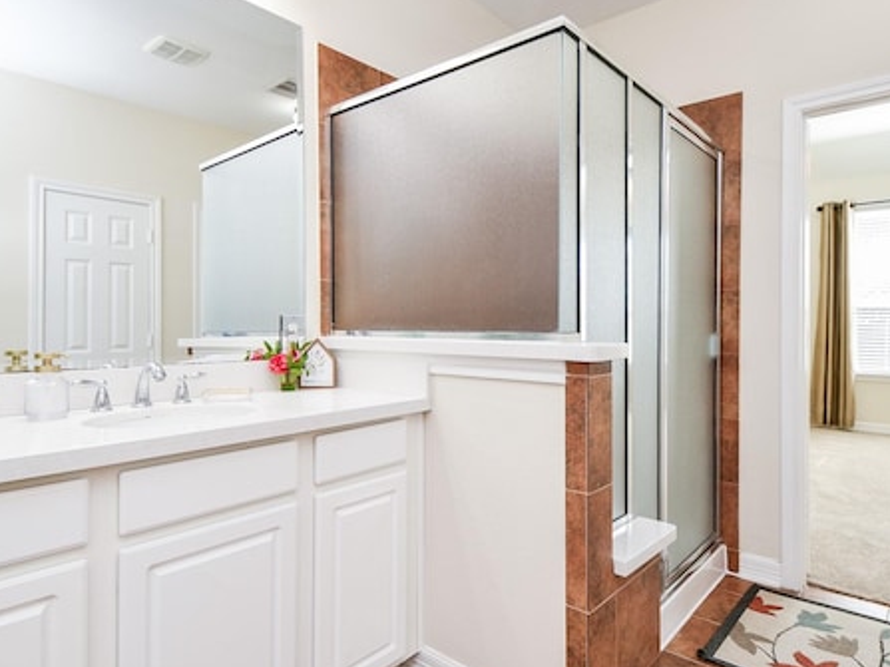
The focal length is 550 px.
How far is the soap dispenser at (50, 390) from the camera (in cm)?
138.1
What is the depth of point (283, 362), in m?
1.966
